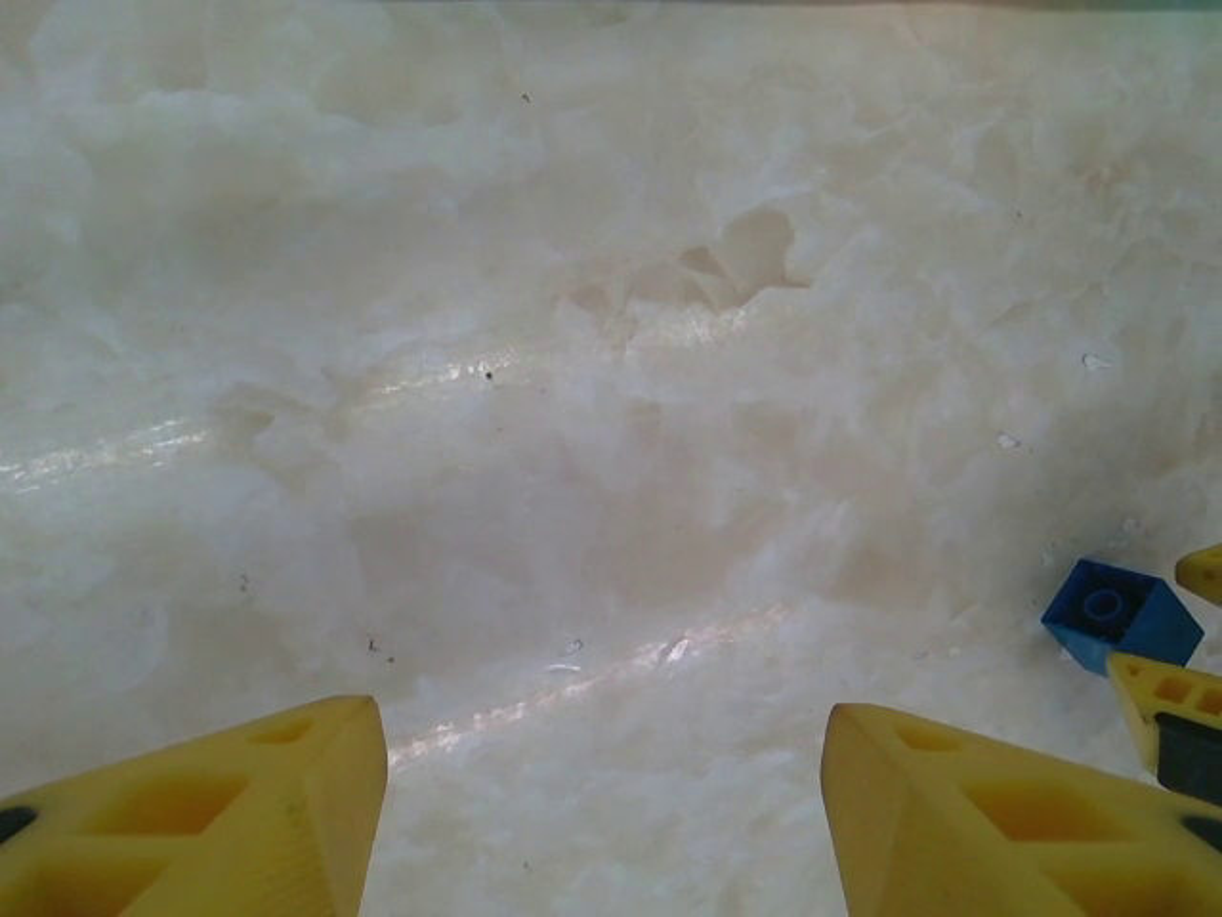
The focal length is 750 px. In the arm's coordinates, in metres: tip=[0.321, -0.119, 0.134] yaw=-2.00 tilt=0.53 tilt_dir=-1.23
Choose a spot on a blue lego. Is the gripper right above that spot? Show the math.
Blue lego: at (1117, 612)
Going straight down, the gripper lands at: (430, 551)
Error right in the picture: about 0.252 m
Error up in the picture: about -0.037 m
Picture right, in the arm's axes = (cos(yaw), sin(yaw)) = (cos(-2.00), sin(-2.00)) = (-0.416, -0.909)
Picture up, in the arm's axes = (-sin(yaw), cos(yaw)) = (0.909, -0.416)
Move = error right * picture right + error up * picture up = 0.252 * (-0.416, -0.909) + (-0.037) * (0.909, -0.416) = (-0.138, -0.214) m
New position = tip + move = (0.321, -0.119) + (-0.138, -0.214) = (0.183, -0.333) m
Length of the move = sqrt((-0.138)^2 + (-0.214)^2) = 0.255 m
Lined up (within 0.02 m)? 0.255 >= 0.02, so no
